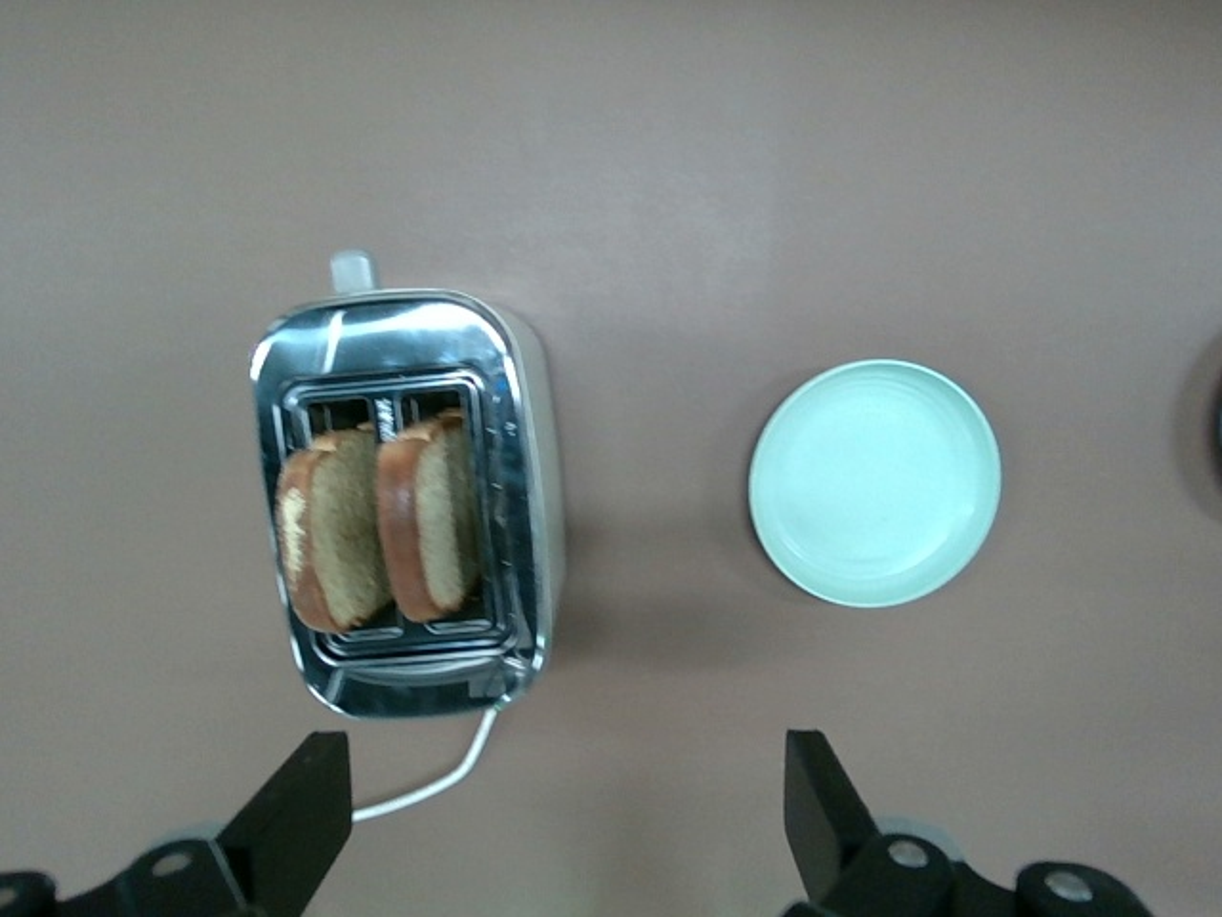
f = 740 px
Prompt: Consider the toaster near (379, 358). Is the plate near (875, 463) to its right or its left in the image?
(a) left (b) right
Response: b

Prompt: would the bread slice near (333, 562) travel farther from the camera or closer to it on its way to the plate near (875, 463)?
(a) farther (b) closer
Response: a

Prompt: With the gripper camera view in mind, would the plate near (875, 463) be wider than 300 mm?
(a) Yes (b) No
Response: b

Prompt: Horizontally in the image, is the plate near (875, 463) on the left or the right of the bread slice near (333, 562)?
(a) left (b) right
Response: b

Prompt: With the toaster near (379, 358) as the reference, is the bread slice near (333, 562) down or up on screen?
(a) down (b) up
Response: a

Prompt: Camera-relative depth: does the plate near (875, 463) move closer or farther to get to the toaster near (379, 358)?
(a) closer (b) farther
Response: a

